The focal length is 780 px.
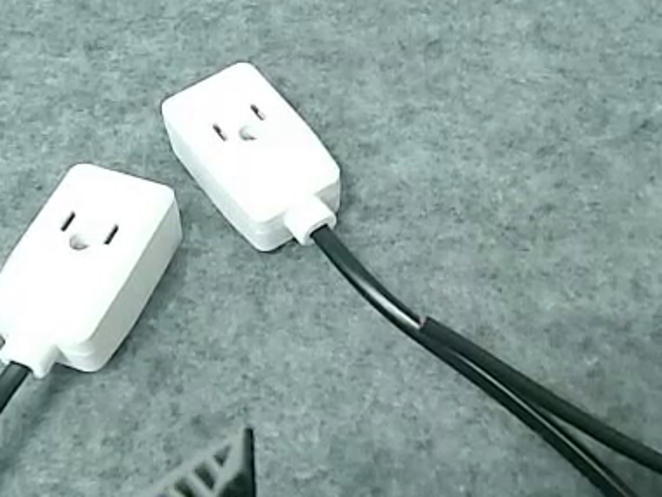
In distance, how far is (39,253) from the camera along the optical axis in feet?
0.603

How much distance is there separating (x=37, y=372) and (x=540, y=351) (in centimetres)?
12.3

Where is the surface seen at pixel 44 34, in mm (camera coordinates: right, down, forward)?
(-88, -66, 250)

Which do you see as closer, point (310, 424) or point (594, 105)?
point (310, 424)

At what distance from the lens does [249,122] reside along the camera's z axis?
212mm

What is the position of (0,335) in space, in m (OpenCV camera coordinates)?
(-0.083, 0.022, 0.196)

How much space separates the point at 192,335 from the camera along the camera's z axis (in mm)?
198

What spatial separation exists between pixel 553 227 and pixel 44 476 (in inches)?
5.83

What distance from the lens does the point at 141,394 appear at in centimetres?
18.9

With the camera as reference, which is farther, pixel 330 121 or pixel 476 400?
pixel 330 121

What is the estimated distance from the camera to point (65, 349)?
17.8 cm

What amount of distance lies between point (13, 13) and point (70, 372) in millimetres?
126

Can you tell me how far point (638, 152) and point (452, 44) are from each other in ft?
0.220

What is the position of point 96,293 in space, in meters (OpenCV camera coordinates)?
(-0.054, 0.010, 0.180)

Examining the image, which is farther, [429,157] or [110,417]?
[429,157]

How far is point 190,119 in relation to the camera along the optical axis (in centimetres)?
21.1

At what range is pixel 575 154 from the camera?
0.773 feet

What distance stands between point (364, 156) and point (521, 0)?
8.4 centimetres

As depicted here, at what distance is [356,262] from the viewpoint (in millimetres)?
198

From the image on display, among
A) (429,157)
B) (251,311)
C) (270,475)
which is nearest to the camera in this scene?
(270,475)

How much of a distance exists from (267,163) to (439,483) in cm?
9.1

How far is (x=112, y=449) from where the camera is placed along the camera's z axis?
0.599 feet

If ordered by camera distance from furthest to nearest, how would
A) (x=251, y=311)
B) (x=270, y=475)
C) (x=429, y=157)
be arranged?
(x=429, y=157)
(x=251, y=311)
(x=270, y=475)
